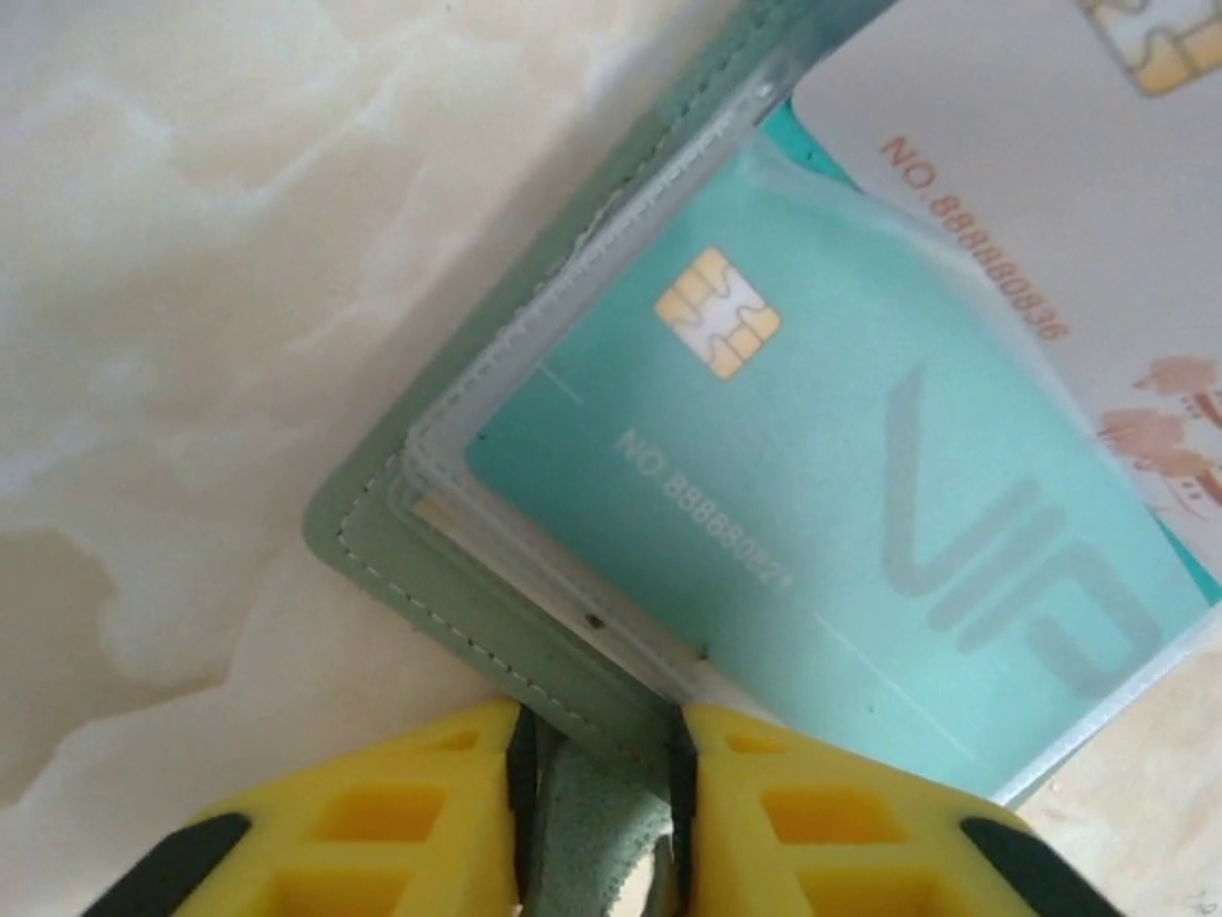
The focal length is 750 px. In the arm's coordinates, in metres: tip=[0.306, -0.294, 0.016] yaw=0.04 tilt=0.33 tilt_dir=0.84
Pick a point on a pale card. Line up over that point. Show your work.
Pale card: pixel (1012, 172)
Where the gripper would land: (604, 739)
Offset right in the picture ≈ 0.037 m
Offset up in the picture ≈ 0.066 m
Picture right, in the arm's axes = (cos(yaw), sin(yaw)) = (cos(0.04), sin(0.04)) = (0.999, 0.040)
Picture up, in the arm's axes = (-sin(yaw), cos(yaw)) = (-0.040, 0.999)
Move = offset right × picture right + offset up × picture up = 0.037 × (0.999, 0.040) + 0.066 × (-0.040, 0.999) = (0.034, 0.067) m
Target = tip + move = (0.306, -0.294) + (0.034, 0.067) = (0.340, -0.227) m
Length of the move = √(0.034² + 0.067²) = 0.075 m
Lined up before moving (within 0.02 m)? 0.075 ≥ 0.02, so no
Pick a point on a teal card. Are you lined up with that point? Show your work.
Teal card: pixel (841, 497)
Where the gripper would land: (604, 739)
Offset right in the picture ≈ 0.024 m
Offset up in the picture ≈ 0.032 m
Picture right, in the arm's axes = (cos(yaw), sin(yaw)) = (cos(0.04), sin(0.04)) = (0.999, 0.040)
Picture up, in the arm's axes = (-sin(yaw), cos(yaw)) = (-0.040, 0.999)
Move = offset right × picture right + offset up × picture up = 0.024 × (0.999, 0.040) + 0.032 × (-0.040, 0.999) = (0.023, 0.033) m
Target = tip + move = (0.306, -0.294) + (0.023, 0.033) = (0.329, -0.261) m
Length of the move = √(0.023² + 0.033²) = 0.040 m
Lined up (within 0.02 m)? 0.040 ≥ 0.02, so no
